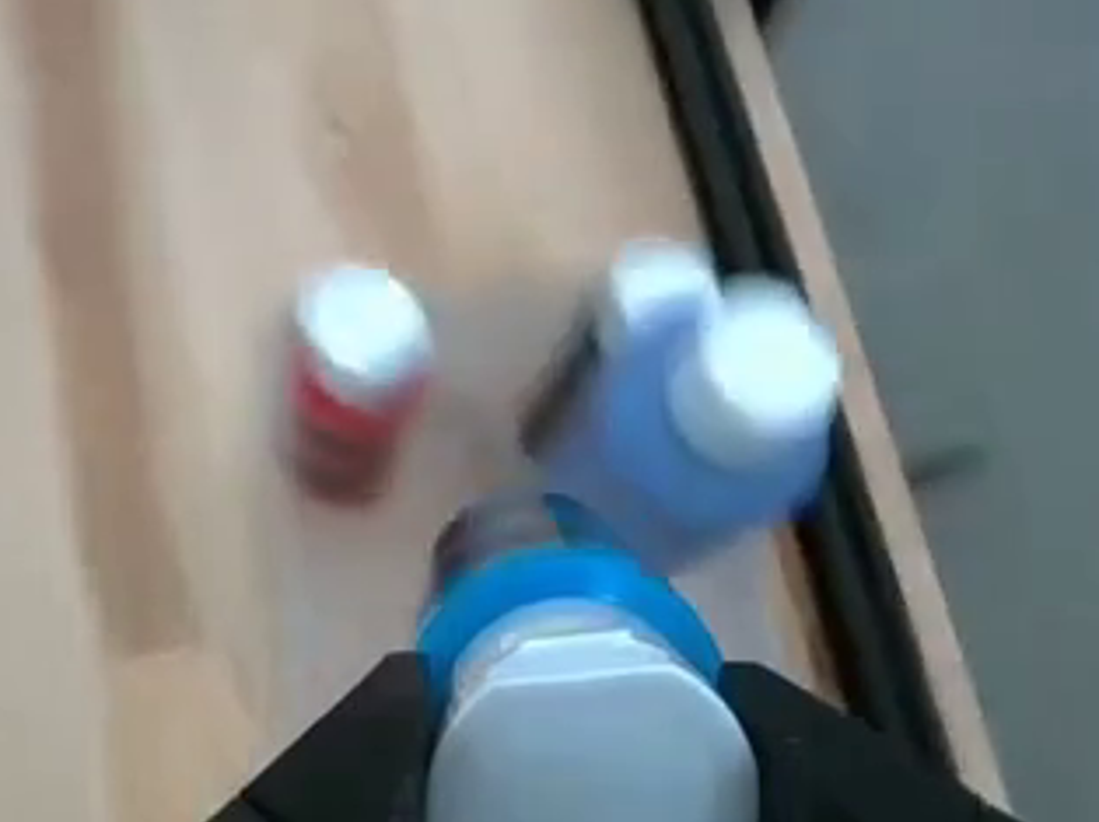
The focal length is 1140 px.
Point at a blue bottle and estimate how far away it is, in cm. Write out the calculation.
Pixel: (687, 456)
Edge pixels: (643, 337), (758, 526)
Size in the image = √((758 − 643)² + (526 − 337)²) = 221 px
True size ≈ 4.8 cm
Distance = focal length × true size / size in the image = 1140 × 4.8 / 221 = 24.8 cm
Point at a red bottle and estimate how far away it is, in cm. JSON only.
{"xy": [358, 316], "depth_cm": 27.3}
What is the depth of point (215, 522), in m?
0.355
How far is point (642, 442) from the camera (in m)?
0.243
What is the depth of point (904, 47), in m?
1.592
